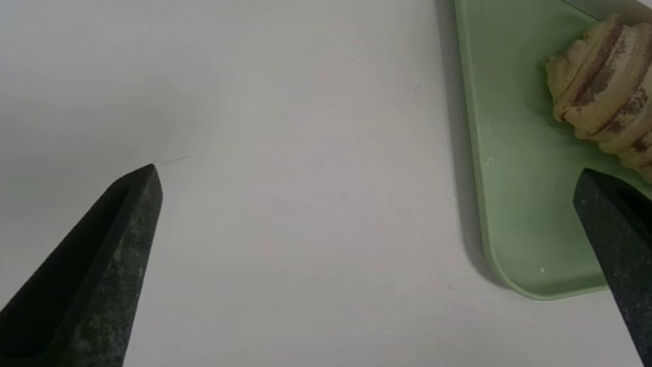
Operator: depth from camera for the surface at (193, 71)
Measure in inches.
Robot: 10
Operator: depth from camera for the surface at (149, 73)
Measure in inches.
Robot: 10
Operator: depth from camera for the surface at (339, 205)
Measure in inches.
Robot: 11
